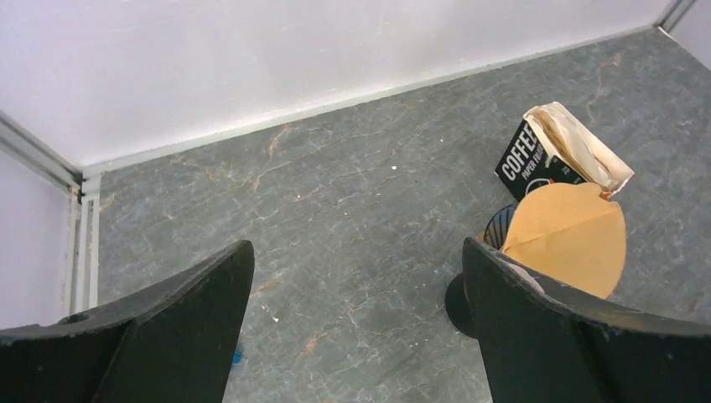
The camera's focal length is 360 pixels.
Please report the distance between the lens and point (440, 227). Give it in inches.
roughly 21.0 in
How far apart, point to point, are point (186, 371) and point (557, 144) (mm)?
roughly 464 mm
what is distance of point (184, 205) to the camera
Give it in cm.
roughly 56.2 cm
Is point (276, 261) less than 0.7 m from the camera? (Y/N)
Y
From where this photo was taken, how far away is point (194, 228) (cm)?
roughly 54.2 cm
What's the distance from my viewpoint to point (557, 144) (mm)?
roughly 441 mm
